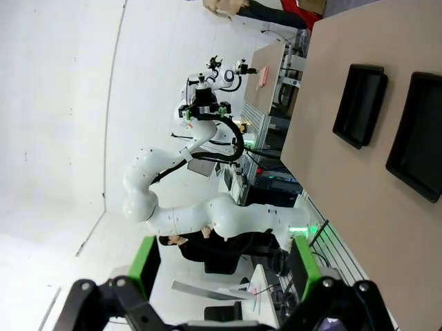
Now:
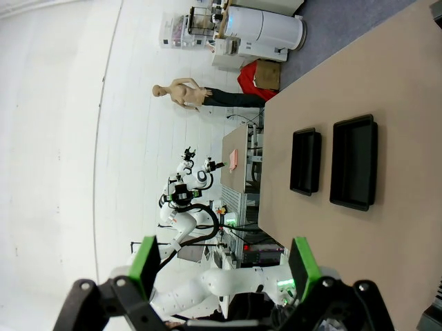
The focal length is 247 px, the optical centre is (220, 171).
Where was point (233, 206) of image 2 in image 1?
[254, 127]
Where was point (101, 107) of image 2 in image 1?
[126, 8]
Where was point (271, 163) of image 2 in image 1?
[310, 90]
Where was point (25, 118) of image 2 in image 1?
[43, 20]
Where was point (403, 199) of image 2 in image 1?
out of view
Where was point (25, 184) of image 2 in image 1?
[38, 87]
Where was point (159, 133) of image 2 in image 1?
[185, 38]
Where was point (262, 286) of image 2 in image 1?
[271, 229]
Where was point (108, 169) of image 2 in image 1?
[127, 71]
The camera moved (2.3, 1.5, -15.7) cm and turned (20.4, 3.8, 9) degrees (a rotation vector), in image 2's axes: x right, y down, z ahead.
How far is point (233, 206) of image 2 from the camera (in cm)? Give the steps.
Match in image 1: (254, 127)
Lens distortion: small
Without the rotation = (254, 127) rotated by (-20.4, -3.8, -9) degrees = (237, 212)
Parallax in y = 212 − 206 = 6 px, too small to triangulate
Depth by eye ≈ 229.3 cm
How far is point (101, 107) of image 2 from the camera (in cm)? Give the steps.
Match in image 1: (126, 8)
Lens distortion: too large to triangulate
Depth by eye ≈ 334.6 cm
